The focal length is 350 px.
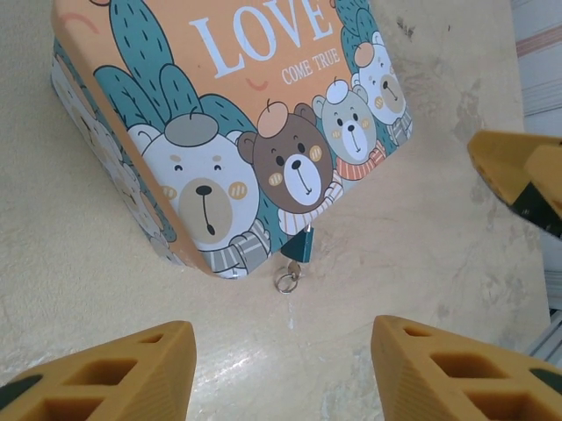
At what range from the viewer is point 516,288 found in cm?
49.8

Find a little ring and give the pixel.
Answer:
(286,282)

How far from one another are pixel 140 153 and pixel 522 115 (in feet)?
2.087

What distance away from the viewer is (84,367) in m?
0.069

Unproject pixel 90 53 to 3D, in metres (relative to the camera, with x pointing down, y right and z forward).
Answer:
(-0.054, -0.064, 0.117)

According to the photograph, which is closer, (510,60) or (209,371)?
(209,371)

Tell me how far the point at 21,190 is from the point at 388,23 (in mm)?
354

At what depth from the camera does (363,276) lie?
30.3 cm

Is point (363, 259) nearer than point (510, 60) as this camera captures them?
Yes

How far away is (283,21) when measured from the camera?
170mm

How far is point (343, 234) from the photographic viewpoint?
0.959 ft

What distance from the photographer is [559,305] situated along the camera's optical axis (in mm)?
603

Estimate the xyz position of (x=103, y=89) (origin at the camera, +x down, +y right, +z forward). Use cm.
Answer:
(-4.2, -6.1, 11.9)

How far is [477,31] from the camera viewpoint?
475 mm

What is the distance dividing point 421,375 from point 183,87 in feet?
0.414

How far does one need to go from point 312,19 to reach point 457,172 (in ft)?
1.025

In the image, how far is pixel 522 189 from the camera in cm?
25.0

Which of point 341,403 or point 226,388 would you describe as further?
point 341,403
